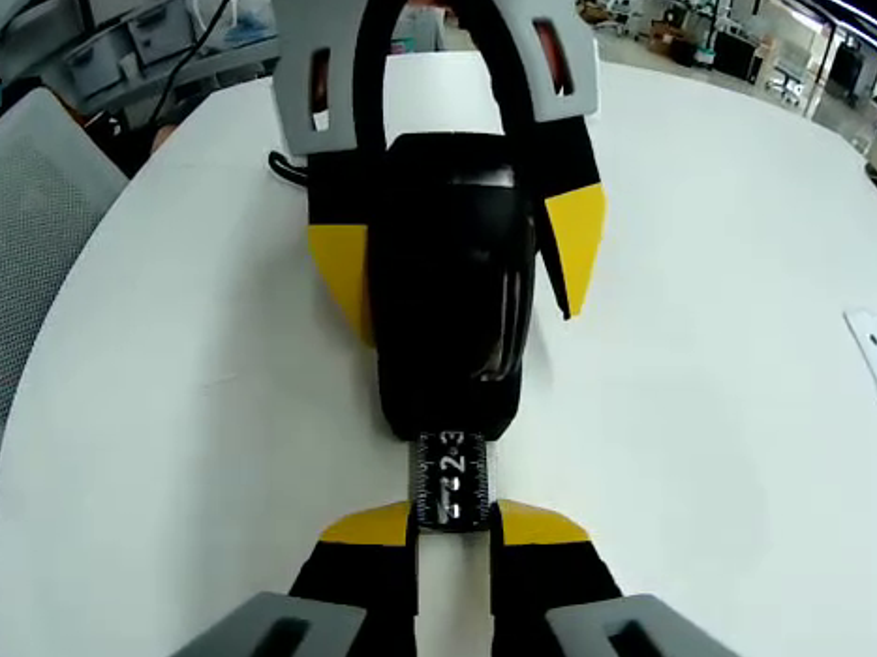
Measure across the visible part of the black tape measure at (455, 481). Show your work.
Actual size ≈ 2.2 cm
Endpoints: (415, 481), (487, 481)
Size in pixels = 487 - 415 = 72 px
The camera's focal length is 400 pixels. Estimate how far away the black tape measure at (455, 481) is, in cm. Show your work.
Depth = focal length · actual size / size in pixels = 400 · 2.2 / 72 = 12.2 cm
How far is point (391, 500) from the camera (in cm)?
12.6
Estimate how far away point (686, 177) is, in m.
0.256
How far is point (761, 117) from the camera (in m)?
0.400
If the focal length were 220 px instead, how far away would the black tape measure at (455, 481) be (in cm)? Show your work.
Depth = focal length · actual size / size in pixels = 220 · 2.2 / 72 = 6.7 cm
